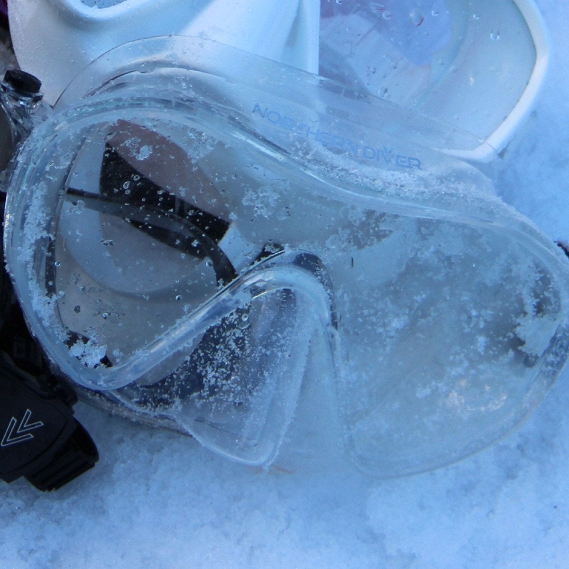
Query: Find the depth of the tempered glass lens at (133, 242).
Result: Relative to the camera, the tempered glass lens at (133, 242) sits at a depth of 25.0 centimetres.
